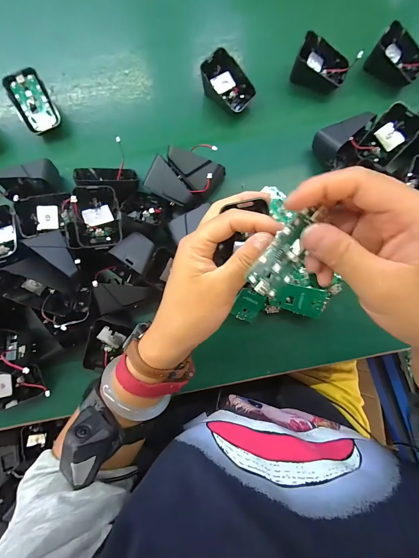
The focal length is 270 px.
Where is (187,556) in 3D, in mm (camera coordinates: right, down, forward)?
(-12, 150, 144)

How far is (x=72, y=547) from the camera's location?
0.170m

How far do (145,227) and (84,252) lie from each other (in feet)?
0.262

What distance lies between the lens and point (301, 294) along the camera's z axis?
11.93 inches

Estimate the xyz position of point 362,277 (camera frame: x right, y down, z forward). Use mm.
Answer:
(85, -1, 149)

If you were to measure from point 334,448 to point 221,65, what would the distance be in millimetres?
424

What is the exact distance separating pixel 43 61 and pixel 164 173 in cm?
86.8

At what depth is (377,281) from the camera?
0.144m

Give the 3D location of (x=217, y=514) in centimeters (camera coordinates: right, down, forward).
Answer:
(0.5, 14.0, 15.9)

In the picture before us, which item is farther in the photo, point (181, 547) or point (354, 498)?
point (354, 498)

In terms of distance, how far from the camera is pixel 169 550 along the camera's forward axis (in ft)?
0.488

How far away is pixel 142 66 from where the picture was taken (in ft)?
1.214

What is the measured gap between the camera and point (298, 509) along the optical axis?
168 mm

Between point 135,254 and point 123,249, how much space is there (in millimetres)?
13

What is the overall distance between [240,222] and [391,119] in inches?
10.74

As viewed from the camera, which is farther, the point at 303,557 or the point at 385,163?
the point at 385,163

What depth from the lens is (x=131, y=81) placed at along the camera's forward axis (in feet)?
1.197

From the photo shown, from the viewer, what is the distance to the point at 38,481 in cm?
25.0

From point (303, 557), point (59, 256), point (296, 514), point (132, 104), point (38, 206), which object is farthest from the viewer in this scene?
point (132, 104)

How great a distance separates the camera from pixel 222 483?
0.575 ft

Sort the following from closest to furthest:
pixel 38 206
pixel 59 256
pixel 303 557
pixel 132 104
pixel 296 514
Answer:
pixel 303 557
pixel 296 514
pixel 59 256
pixel 38 206
pixel 132 104

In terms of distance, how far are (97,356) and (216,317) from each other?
18.6 centimetres

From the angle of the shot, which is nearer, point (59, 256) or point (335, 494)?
point (335, 494)
